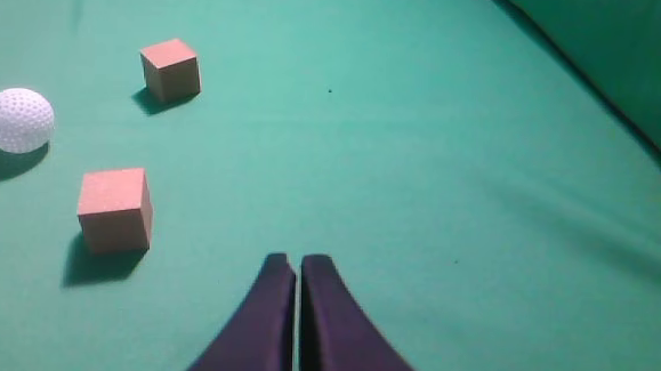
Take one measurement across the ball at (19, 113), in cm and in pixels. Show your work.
Actual size ≈ 3.9 cm
Edges: (19, 88), (19, 153)
Size in the image = 153 − 88 = 65 px
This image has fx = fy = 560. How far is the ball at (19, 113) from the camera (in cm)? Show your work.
Distance from the camera = focal length × actual size / size in the image = 560 × 3.9 / 65 = 33.6 cm
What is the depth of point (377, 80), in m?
0.42
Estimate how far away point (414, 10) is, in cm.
50.9
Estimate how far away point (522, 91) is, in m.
0.40
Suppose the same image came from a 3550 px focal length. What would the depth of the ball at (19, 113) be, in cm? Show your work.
Distance from the camera = focal length × actual size / size in the image = 3550 × 3.9 / 65 = 213.0 cm
